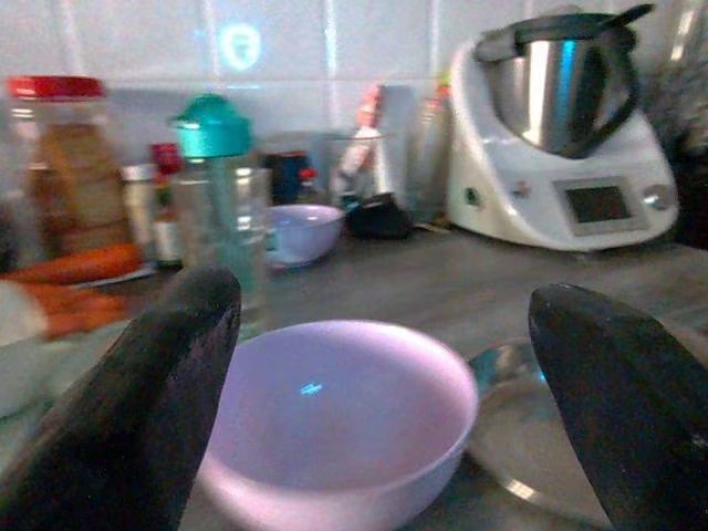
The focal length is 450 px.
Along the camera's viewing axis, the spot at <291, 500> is 18 centimetres out.
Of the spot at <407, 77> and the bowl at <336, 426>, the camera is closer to the bowl at <336, 426>.
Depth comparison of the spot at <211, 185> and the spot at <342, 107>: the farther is the spot at <342, 107>.
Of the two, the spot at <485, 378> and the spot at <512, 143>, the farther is the spot at <512, 143>.
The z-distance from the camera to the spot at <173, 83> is 68 centimetres.
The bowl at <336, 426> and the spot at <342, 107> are 63 centimetres apart.
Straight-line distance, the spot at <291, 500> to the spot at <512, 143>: 58 centimetres.
